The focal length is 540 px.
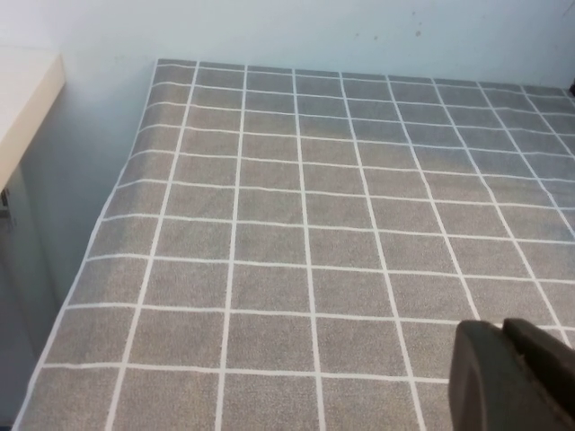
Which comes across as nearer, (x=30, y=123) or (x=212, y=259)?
(x=212, y=259)

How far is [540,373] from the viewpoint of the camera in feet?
0.296

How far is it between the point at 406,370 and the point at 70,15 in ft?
1.472

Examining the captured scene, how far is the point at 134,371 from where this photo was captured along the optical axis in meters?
0.267

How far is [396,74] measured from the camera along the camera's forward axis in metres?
0.579

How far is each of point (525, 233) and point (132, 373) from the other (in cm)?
28.2

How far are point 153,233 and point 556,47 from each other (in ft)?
1.555

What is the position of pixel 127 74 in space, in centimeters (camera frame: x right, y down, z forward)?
(-16.1, -15.3, 56.1)

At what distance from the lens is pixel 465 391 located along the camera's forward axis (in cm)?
10.2

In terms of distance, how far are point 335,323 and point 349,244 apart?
7.1 centimetres

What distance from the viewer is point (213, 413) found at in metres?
0.256

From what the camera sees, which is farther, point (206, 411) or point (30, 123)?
point (30, 123)

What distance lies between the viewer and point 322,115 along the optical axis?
0.498 metres

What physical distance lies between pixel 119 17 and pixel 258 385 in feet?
1.321

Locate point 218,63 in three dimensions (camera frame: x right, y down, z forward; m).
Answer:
(-0.067, -0.164, 0.559)

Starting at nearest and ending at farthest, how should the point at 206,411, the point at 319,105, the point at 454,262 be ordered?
1. the point at 206,411
2. the point at 454,262
3. the point at 319,105

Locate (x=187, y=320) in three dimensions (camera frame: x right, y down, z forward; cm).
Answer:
(-5.3, 5.3, 29.6)

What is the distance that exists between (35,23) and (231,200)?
301mm

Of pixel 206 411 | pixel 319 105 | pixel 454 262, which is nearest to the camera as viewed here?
pixel 206 411

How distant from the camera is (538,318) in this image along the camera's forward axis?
0.326m

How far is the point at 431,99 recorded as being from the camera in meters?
0.546

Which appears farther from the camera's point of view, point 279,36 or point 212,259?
point 279,36

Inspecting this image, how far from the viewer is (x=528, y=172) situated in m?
0.453
